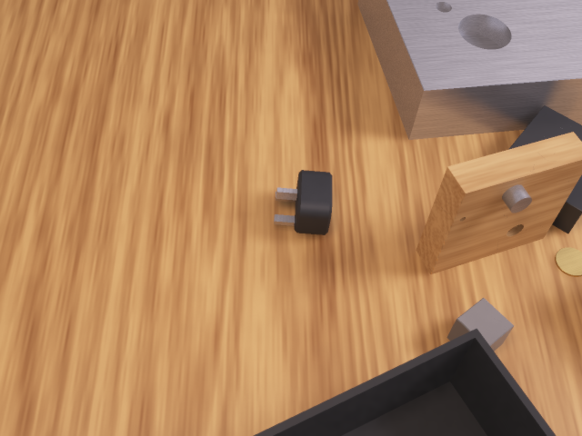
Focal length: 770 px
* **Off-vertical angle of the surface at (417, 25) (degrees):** 90
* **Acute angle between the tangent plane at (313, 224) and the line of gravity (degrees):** 0
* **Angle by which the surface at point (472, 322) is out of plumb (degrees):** 90
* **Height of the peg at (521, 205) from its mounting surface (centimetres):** 1.1
